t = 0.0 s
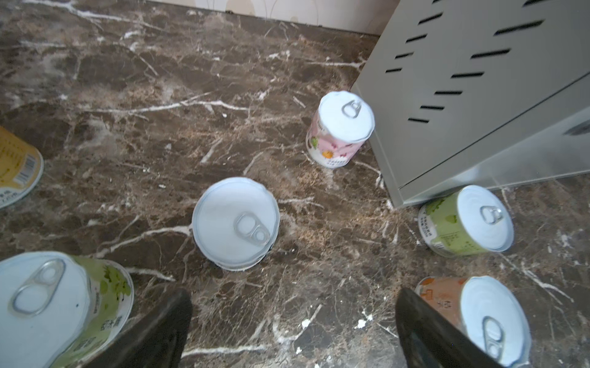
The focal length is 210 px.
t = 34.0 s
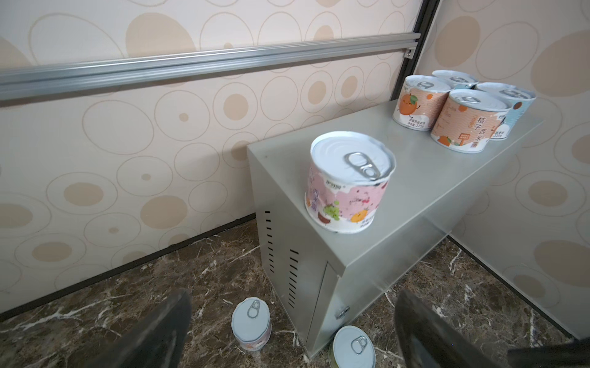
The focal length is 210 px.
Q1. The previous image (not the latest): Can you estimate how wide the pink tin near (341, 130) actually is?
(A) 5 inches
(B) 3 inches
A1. B

